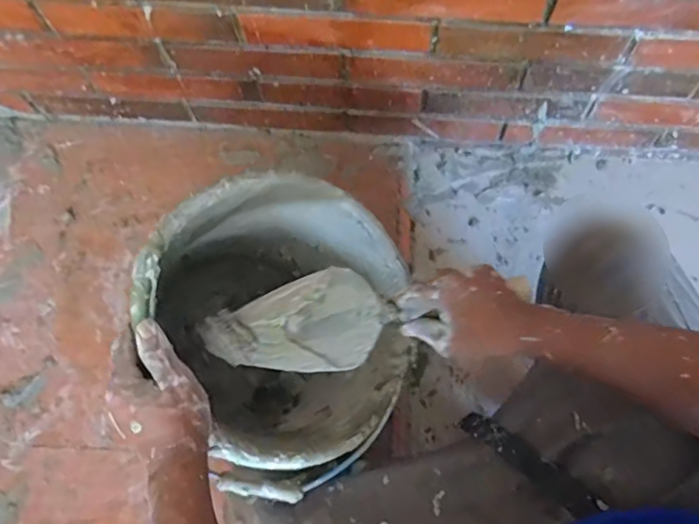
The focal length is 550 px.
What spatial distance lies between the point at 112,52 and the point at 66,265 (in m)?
0.30

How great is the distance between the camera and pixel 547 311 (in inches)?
18.30

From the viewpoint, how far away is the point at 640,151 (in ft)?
2.77

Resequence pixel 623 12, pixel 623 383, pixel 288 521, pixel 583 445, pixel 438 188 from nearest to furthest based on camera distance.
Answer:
1. pixel 623 383
2. pixel 583 445
3. pixel 288 521
4. pixel 623 12
5. pixel 438 188

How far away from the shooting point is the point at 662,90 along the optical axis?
0.72m

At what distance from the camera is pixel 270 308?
52.2cm

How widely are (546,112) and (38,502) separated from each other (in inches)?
33.27

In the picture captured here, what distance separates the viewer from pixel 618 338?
16.41 inches

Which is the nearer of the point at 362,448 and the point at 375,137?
the point at 362,448

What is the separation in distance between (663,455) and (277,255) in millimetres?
486

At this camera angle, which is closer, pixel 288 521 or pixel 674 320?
pixel 674 320

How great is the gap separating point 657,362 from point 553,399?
5.04 inches

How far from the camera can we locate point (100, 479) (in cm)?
71.4

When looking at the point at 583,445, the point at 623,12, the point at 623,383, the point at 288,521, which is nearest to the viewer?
the point at 623,383

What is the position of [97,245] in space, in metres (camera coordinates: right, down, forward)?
(-0.361, -0.024, 0.830)

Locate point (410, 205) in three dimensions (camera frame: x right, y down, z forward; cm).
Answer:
(9.6, -8.8, 85.8)

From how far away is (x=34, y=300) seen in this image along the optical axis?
0.81 metres

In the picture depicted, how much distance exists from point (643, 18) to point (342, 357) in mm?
520

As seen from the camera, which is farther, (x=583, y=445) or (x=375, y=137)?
(x=375, y=137)

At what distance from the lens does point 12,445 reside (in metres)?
0.74

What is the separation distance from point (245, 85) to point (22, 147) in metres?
0.37

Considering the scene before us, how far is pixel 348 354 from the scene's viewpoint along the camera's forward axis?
49.8cm

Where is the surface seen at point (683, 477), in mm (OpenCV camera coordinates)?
(272, 176, 428)
